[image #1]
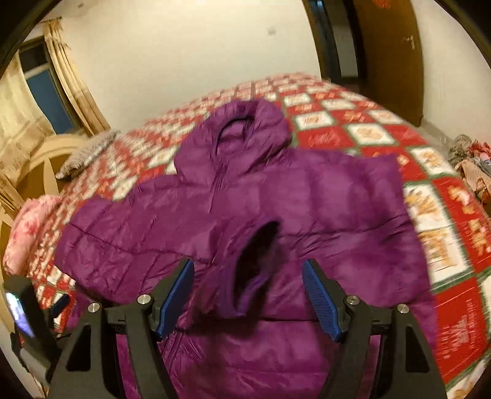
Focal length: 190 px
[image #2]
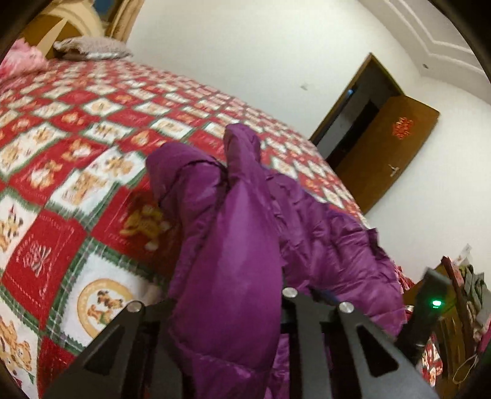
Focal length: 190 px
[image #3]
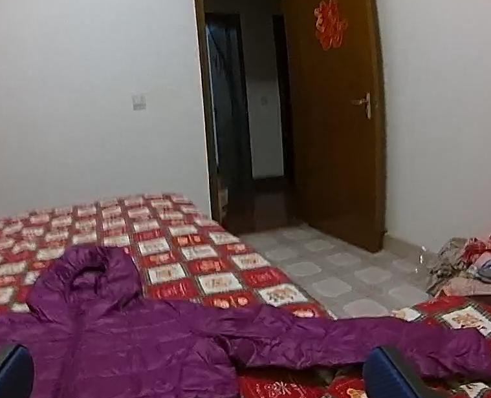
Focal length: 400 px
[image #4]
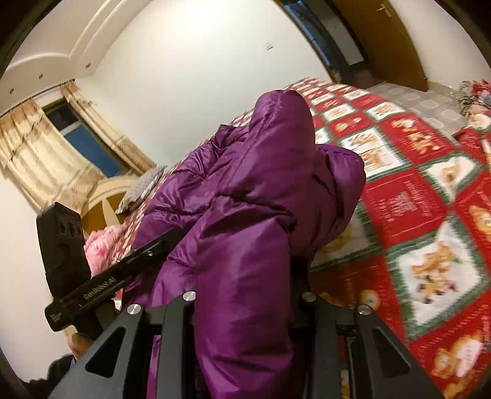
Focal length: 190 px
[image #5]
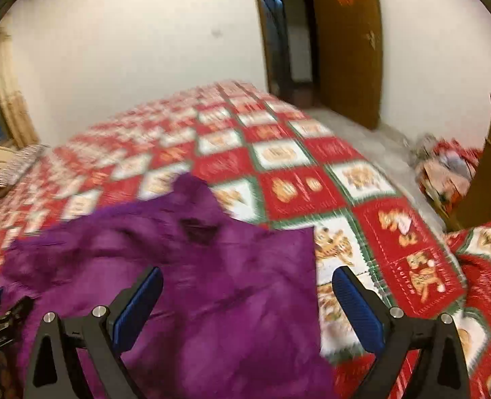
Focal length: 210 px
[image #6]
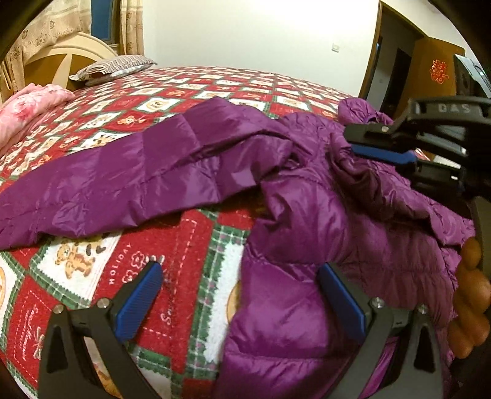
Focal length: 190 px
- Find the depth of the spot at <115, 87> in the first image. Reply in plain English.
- The image puts the spot at <115, 87> in the first image at a depth of 1.452 m.
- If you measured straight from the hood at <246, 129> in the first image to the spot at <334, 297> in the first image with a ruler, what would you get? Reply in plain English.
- The vector from the hood at <246, 129> in the first image to the spot at <334, 297> in the first image has a length of 0.333 m.
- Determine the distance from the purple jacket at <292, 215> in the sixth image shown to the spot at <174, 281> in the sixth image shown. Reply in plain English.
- The distance of the purple jacket at <292, 215> in the sixth image shown from the spot at <174, 281> in the sixth image shown is about 0.079 m.
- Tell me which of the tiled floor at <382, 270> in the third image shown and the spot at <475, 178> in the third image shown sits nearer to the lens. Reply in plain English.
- The nearer to the camera, of the tiled floor at <382, 270> in the third image shown and the spot at <475, 178> in the third image shown, is the spot at <475, 178> in the third image shown.
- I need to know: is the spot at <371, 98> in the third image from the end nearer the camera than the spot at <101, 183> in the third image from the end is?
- Yes
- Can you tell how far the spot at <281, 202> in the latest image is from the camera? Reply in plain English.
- The range from the camera to the spot at <281, 202> in the latest image is 0.118 m.
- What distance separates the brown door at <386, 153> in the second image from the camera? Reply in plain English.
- The brown door at <386, 153> in the second image appears at a camera distance of 1.773 m.
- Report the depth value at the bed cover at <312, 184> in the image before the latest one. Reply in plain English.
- The bed cover at <312, 184> in the image before the latest one lies at roughly 0.261 m from the camera.
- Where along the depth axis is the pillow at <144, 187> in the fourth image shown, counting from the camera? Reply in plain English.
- The estimated depth of the pillow at <144, 187> in the fourth image shown from the camera is 1.506 m.
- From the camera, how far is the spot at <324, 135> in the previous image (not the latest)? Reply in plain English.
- Relative to the camera, the spot at <324, 135> in the previous image (not the latest) sits at a depth of 0.370 m.
